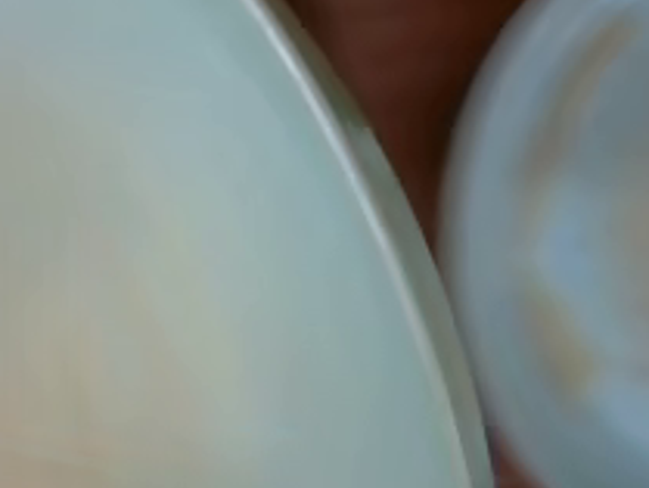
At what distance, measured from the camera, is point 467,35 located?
0.27 m

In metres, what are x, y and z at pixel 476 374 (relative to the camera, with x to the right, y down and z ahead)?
(0.042, 0.035, 0.274)

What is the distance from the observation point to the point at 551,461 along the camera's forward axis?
26.8 centimetres

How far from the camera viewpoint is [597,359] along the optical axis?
0.26 meters

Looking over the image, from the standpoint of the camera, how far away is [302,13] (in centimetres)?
28.1

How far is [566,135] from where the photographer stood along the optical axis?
0.26m

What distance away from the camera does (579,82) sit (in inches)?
10.30

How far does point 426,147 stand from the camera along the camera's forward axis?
0.27m

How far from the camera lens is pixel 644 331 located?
26.1 cm

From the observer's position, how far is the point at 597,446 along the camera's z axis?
0.26 meters
